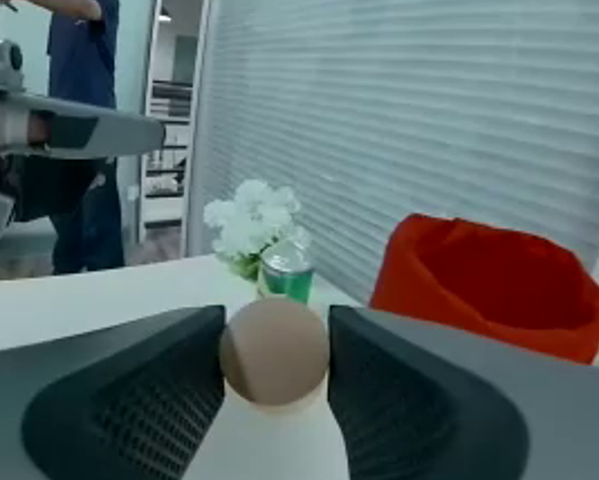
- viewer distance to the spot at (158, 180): 2360 mm
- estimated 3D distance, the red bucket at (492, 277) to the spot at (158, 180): 2424 mm
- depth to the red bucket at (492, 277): 326 mm
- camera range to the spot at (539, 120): 332 mm
